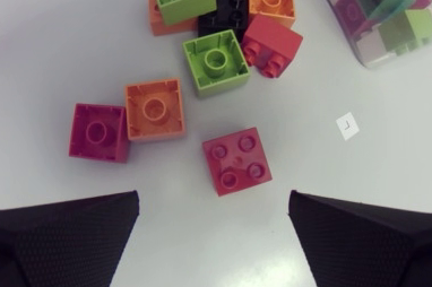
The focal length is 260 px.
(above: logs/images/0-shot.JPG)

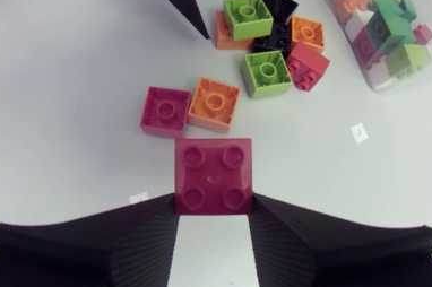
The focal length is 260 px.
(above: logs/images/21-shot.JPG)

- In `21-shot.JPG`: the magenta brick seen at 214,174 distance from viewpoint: 9.8 cm
